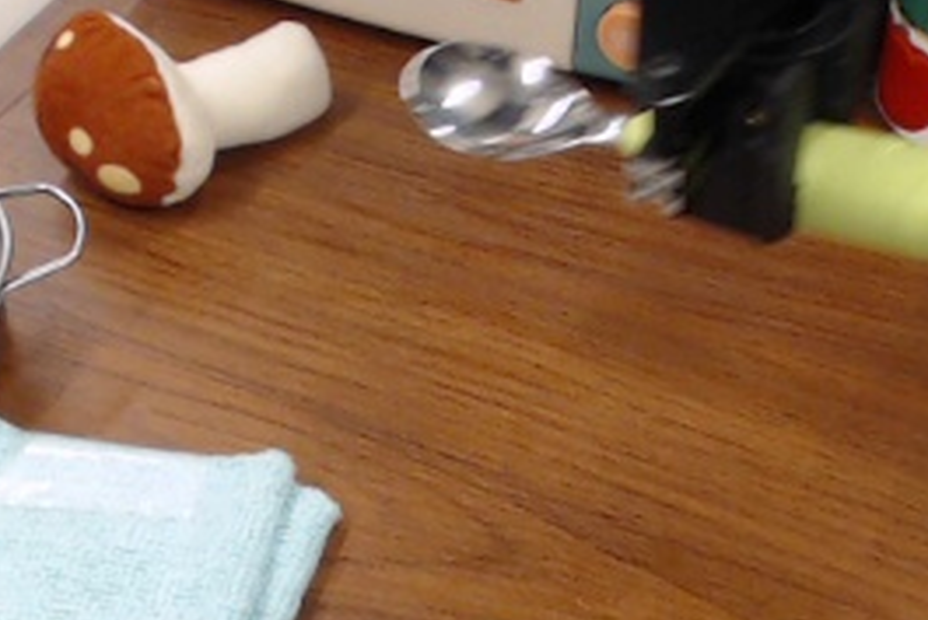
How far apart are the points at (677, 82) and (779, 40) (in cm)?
4.4
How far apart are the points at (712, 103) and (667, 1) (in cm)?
2.1
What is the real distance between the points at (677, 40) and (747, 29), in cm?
1.3
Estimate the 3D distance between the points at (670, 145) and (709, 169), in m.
0.014
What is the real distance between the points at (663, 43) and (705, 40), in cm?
0.8
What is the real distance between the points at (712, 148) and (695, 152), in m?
0.006
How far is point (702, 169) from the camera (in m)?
0.398
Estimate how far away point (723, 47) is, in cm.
38.4
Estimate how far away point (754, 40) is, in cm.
38.7
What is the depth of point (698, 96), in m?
0.378
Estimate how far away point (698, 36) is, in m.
0.386
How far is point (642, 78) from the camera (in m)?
0.380
